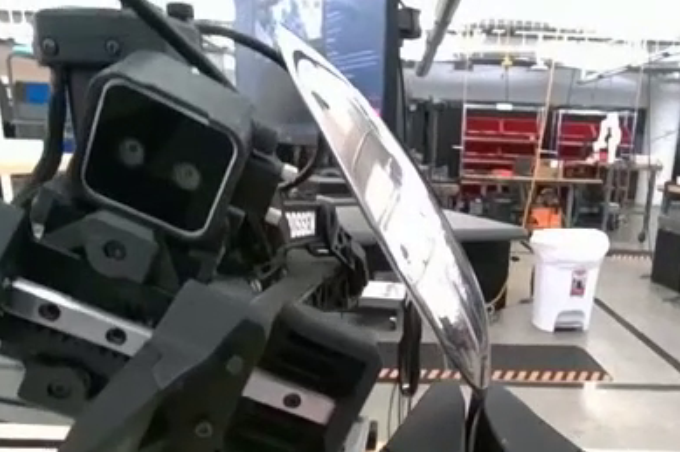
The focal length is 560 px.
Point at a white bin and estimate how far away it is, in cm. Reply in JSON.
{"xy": [565, 278], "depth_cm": 342.5}
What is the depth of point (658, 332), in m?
3.54
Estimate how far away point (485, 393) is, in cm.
9.6
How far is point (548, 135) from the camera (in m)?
4.92
